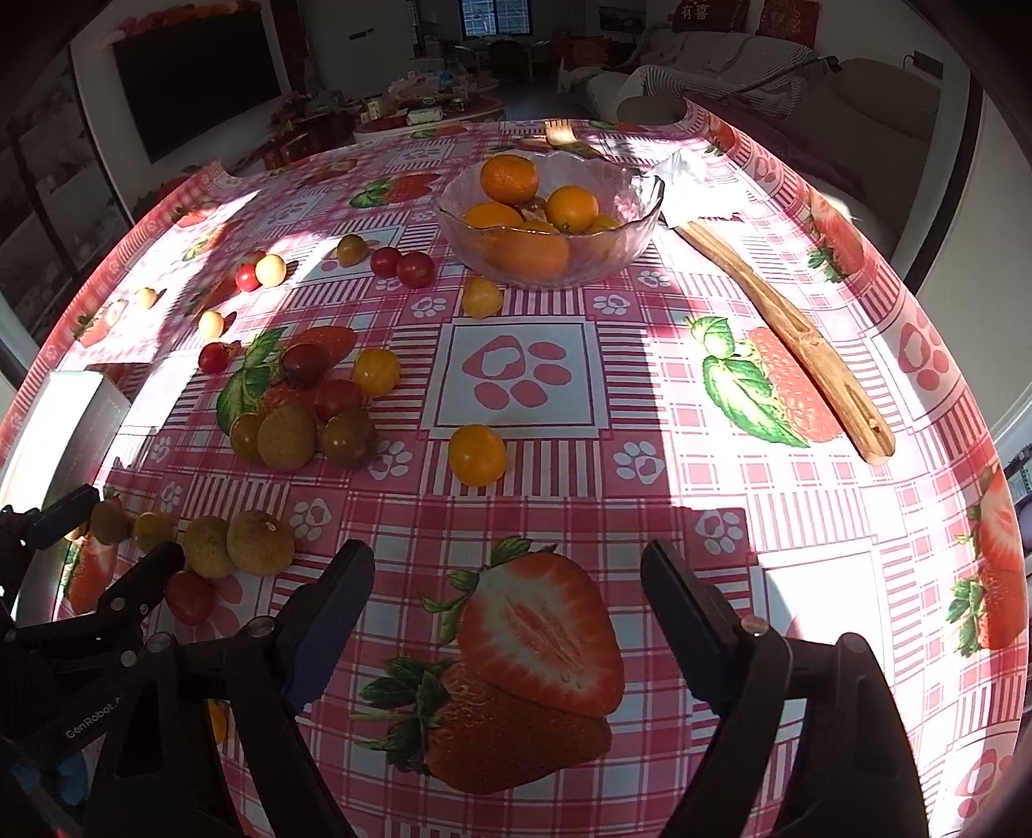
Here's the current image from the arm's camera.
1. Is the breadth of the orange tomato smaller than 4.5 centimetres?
yes
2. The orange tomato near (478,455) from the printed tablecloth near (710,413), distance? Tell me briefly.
Close to 10 centimetres.
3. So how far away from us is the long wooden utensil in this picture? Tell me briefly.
Approximately 17 centimetres.
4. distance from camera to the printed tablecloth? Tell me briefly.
15 centimetres, roughly.
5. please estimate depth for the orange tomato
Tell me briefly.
13 centimetres from the camera.
